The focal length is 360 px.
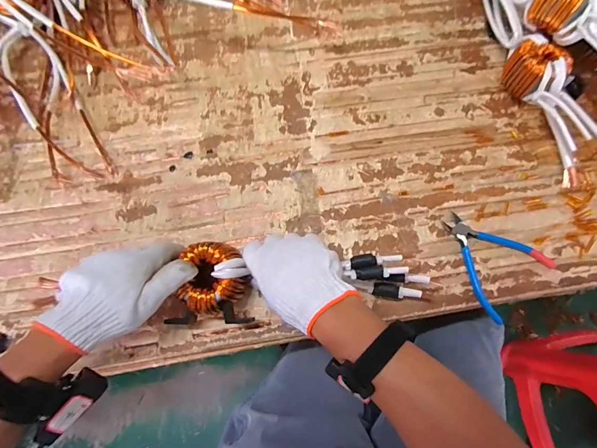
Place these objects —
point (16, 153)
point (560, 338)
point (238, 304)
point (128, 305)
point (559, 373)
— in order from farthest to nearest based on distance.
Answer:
point (560, 338) → point (559, 373) → point (16, 153) → point (238, 304) → point (128, 305)

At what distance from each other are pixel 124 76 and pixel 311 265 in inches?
18.29

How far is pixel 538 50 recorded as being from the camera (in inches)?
19.07

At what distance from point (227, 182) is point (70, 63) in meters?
0.322

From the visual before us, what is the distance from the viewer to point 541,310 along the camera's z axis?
45.38 inches

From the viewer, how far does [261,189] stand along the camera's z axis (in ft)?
1.721

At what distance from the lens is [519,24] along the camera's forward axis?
1.721ft

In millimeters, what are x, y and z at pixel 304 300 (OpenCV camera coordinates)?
(7, 75, 348)

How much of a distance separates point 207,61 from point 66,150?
0.255m

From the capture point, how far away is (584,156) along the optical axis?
1.631 ft

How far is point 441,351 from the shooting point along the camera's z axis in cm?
52.0

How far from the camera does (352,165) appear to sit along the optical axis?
52.4 centimetres

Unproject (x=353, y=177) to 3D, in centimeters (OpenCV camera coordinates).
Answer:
(8.2, -6.8, 51.7)

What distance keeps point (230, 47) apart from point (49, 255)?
1.359 ft

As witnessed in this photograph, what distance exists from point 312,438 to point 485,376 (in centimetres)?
26.3

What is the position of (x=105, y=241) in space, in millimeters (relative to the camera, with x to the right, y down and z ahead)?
(-263, 23, 519)

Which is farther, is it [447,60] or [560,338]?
[560,338]

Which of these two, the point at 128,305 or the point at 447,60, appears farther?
the point at 447,60

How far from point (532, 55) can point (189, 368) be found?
119.7 centimetres

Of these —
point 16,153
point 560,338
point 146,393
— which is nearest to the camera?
point 16,153

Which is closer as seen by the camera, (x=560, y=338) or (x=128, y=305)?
(x=128, y=305)

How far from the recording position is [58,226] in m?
0.531

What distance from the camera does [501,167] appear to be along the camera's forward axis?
1.647ft
